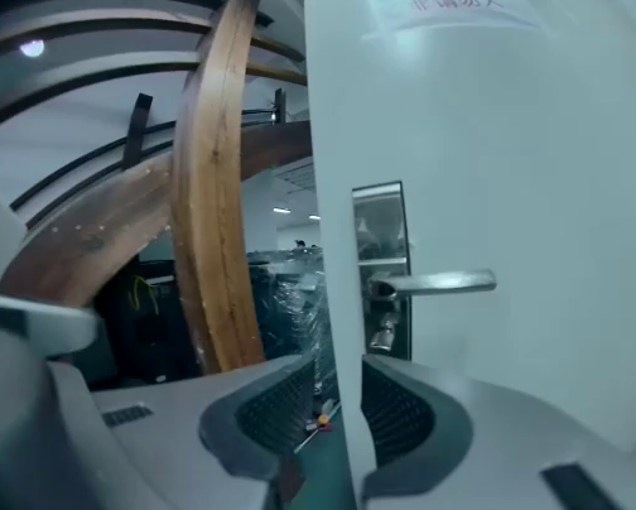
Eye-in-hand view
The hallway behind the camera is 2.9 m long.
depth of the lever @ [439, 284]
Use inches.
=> 6.2 inches
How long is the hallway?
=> The hallway is 2.9 m long.
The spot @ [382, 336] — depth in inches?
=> 9.7 inches
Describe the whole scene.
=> A gripper with dark, textured fingertips is at the edge of a pale door with a metal handle. To the left are a wooden post and curved-looking wooden beams, distorted by the wide lens. Beyond the door's edge, there is something wrapped in clear plastic and a room with ceiling lights.
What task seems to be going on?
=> Opening or closing a door
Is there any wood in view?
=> Yes, there is a wooden post with wooden beams on the left.
